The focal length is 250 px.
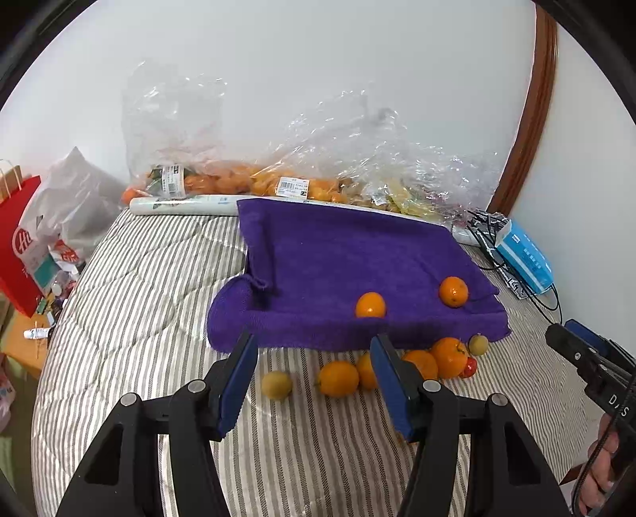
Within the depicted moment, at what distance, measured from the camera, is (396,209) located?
0.418 meters

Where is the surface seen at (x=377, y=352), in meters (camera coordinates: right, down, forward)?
(0.029, 0.034, 0.103)

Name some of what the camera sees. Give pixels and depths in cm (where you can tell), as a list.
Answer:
- yellow-green fruit [276, 384]: 17.9 cm
- blue tissue box [525, 259]
- red paper bag [16, 243]
- purple towel [350, 259]: 32.8 cm
- small red tomato [469, 368]: 21.2 cm

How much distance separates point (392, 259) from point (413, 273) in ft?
0.123

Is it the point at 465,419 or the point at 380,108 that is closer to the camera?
the point at 465,419

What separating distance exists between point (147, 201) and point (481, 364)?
1.771ft

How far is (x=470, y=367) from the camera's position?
212mm

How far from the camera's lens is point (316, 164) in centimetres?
41.3

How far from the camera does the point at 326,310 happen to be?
0.259 m

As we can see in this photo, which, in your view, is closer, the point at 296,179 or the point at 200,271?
the point at 200,271

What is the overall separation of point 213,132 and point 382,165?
1.020 feet

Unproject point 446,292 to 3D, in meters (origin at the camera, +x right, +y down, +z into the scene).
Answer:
(0.174, 0.022, 0.285)

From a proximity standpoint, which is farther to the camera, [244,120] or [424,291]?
[244,120]

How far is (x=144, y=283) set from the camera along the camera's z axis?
0.243 metres

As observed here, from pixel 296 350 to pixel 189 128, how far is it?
1.072 ft

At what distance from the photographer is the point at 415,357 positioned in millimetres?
204

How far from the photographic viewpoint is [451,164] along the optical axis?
1.272 ft

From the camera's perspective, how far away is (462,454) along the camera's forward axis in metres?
0.156
